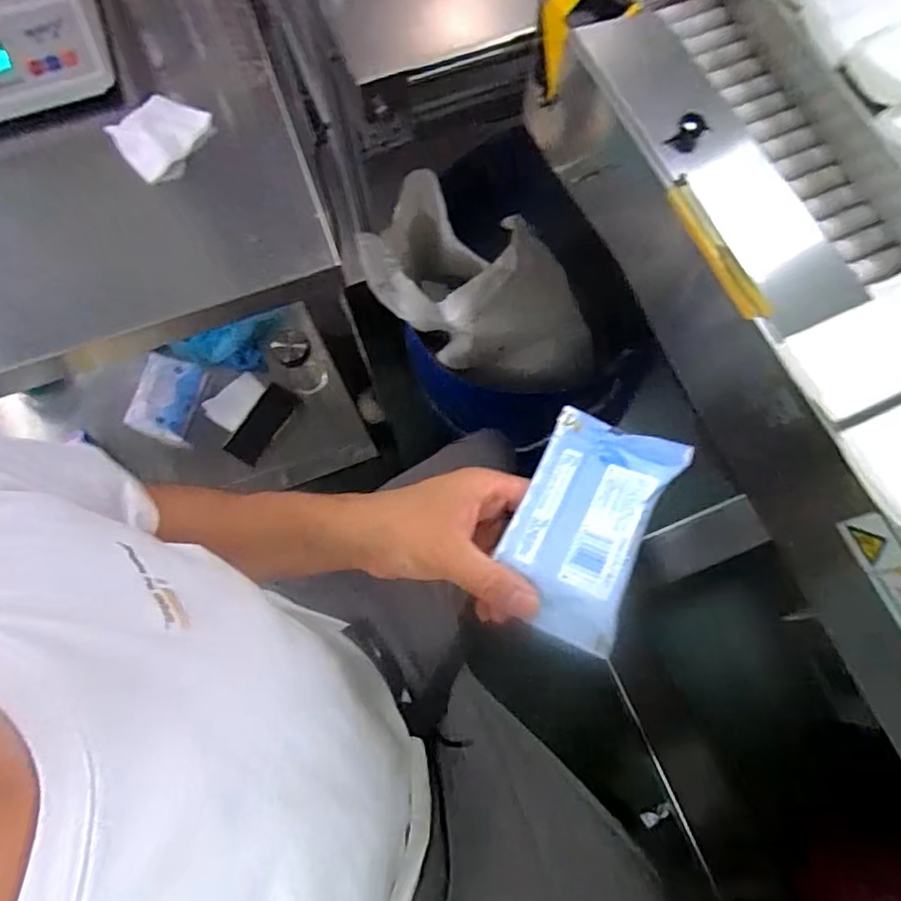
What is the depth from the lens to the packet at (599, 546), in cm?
35.0
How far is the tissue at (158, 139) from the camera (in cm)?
54.2
